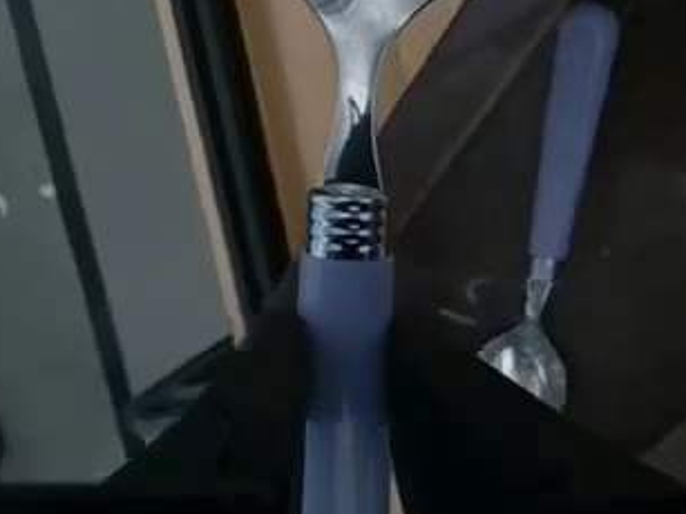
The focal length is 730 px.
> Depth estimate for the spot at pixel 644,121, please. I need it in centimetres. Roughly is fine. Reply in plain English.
In this image, the depth of the spot at pixel 644,121 is roughly 24 cm.
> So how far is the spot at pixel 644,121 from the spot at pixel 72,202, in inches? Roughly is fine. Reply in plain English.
The distance of the spot at pixel 644,121 from the spot at pixel 72,202 is about 55 in.
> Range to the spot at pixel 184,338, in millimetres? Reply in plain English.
The spot at pixel 184,338 has a depth from the camera of 1440 mm.
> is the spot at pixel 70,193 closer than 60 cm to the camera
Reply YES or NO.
NO.
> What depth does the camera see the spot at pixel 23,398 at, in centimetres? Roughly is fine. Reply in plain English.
From where the picture was taken, the spot at pixel 23,398 is about 172 cm away.
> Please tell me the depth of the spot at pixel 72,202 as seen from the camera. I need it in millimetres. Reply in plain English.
Relative to the camera, the spot at pixel 72,202 sits at a depth of 1474 mm.
